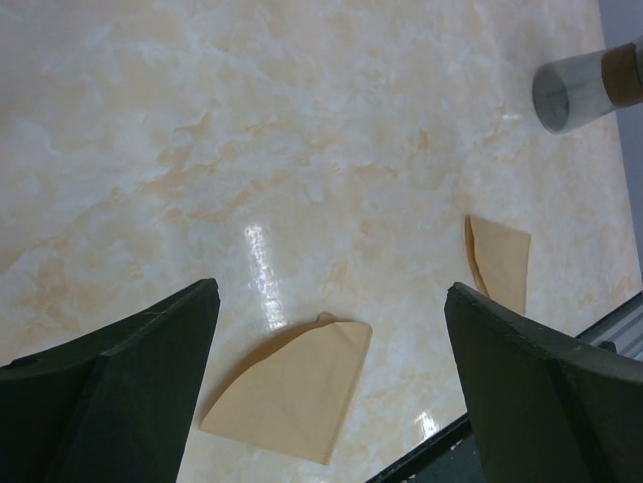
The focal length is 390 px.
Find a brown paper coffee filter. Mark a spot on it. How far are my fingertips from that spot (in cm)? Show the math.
Where the fingertips would meet: pixel (329, 292), depth ≈ 14.9 cm
Brown paper coffee filter: pixel (284, 399), depth ≈ 28.4 cm
Ahead = object depth − fingertip depth = 28.4 − 14.9 = 13.5 cm
Right of the fingertips ≈ -3.1 cm
Down from the fingertips ≈ 9.5 cm
Total distance = √(ahead² + right² + down²) = √(13.5² + (-3.1)² + 9.5²) = 16.8 cm
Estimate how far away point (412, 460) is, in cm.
35.6
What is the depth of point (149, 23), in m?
0.256
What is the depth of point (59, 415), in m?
0.065
